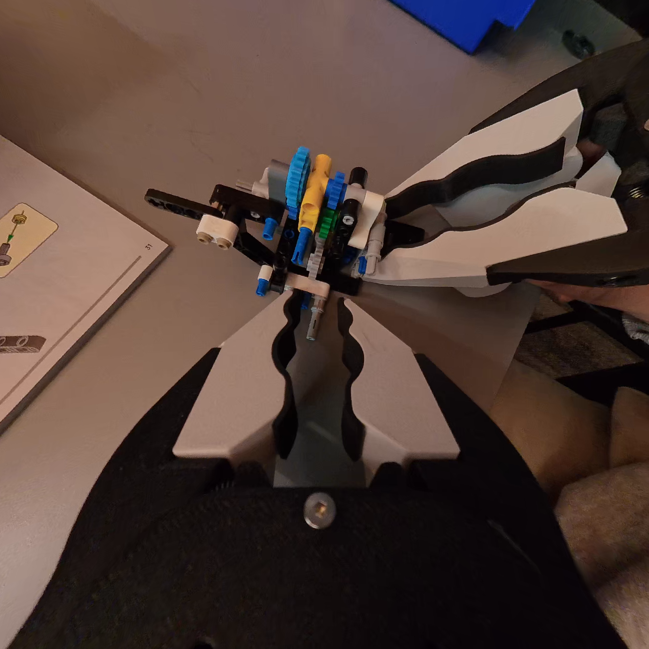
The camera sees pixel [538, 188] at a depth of 5.3 inches.
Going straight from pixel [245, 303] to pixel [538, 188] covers 6.3 inches.
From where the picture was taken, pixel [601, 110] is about 4.1 inches away.
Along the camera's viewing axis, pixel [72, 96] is 6.2 inches out.
